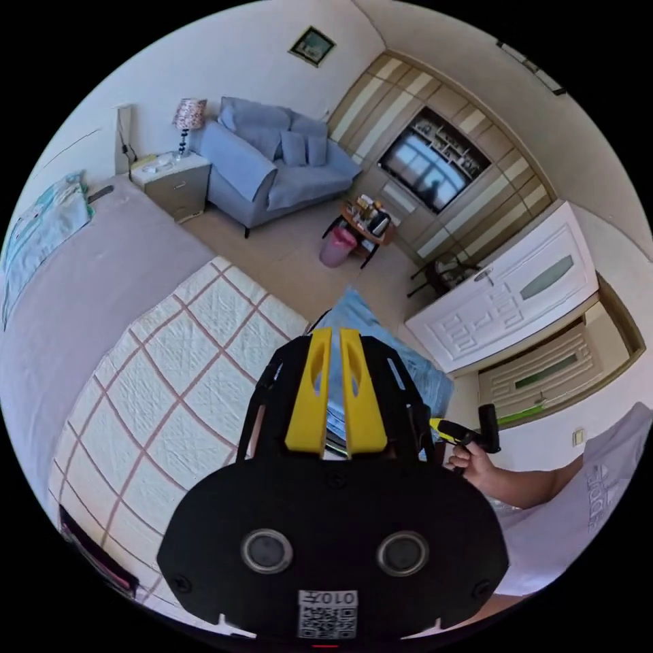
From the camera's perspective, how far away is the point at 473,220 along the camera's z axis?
2.512m

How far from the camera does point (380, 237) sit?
190.9 cm

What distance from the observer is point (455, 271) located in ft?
7.907

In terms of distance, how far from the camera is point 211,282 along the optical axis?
65.2 centimetres

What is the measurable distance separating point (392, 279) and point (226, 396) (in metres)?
2.739

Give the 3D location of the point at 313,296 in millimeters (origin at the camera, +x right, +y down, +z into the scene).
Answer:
(-141, -341, 1765)

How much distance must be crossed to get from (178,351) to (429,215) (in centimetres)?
403.9

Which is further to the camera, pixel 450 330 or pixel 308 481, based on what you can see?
pixel 450 330

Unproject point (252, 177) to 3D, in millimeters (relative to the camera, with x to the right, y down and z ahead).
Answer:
(-610, -1242, 1151)

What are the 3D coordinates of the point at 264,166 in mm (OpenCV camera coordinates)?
(-479, -1254, 1065)

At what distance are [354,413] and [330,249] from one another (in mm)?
2024

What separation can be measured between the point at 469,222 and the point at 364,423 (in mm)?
4159

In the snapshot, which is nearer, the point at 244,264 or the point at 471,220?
the point at 244,264

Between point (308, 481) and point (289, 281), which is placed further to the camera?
point (289, 281)

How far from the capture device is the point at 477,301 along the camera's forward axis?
164.0 cm

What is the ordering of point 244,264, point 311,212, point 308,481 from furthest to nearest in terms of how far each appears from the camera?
point 311,212 > point 244,264 > point 308,481

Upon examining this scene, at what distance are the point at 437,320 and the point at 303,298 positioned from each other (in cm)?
156.7

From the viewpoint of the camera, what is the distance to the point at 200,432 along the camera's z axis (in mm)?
438

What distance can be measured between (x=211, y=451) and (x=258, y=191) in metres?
1.772

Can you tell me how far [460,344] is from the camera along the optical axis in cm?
207.5

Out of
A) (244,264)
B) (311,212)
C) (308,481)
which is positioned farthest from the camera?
(311,212)

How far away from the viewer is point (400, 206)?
9.815 feet

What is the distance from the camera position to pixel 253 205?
4.589ft
